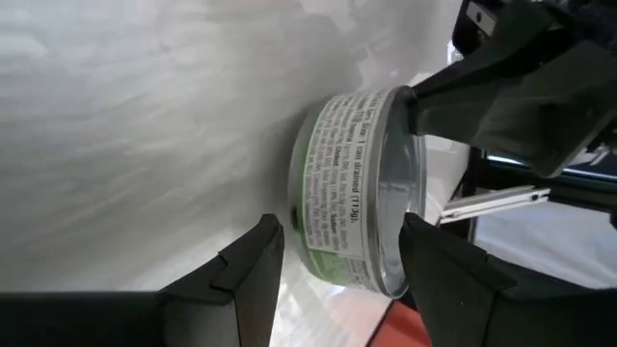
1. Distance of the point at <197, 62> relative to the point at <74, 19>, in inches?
1.2 inches
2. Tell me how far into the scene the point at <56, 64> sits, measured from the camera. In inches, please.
2.6 inches
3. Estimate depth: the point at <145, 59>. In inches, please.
3.1 inches
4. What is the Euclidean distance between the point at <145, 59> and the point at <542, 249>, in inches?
95.1 inches
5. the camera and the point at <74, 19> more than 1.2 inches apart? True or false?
true
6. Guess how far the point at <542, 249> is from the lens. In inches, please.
75.8 inches
